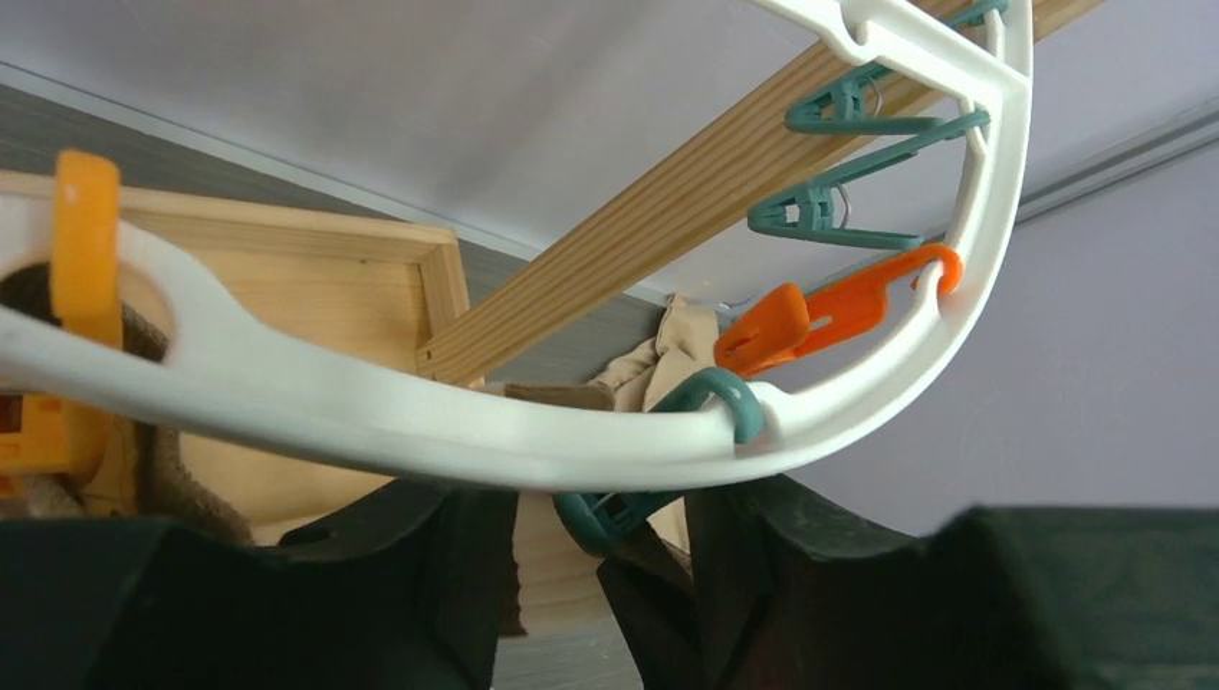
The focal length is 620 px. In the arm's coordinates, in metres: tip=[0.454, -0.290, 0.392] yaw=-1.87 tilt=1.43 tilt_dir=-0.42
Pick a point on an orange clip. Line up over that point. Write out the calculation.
Orange clip: at (86, 281)
Spot straight below the gripper: (230, 587)
Error right in the image ≈ -0.097 m
Error up in the image ≈ -0.022 m (measured parallel to the ground, though from here the point appears above the landing spot)
Image right, in the arm's axes = (cos(yaw), sin(yaw)) = (cos(-1.87), sin(-1.87)) = (-0.295, -0.956)
Image up, in the arm's axes = (-sin(yaw), cos(yaw)) = (0.956, -0.295)
Move = error right × image right + error up × image up = -0.097 × (-0.295, -0.956) + (-0.022) × (0.956, -0.295) = (0.008, 0.099) m
Goal = tip + move = (0.454, -0.290) + (0.008, 0.099) = (0.462, -0.191) m
Distance to move = √(0.008² + 0.099²) = 0.099 m
Lined up before moving (within 0.02 m)? 0.099 ≥ 0.02, so no
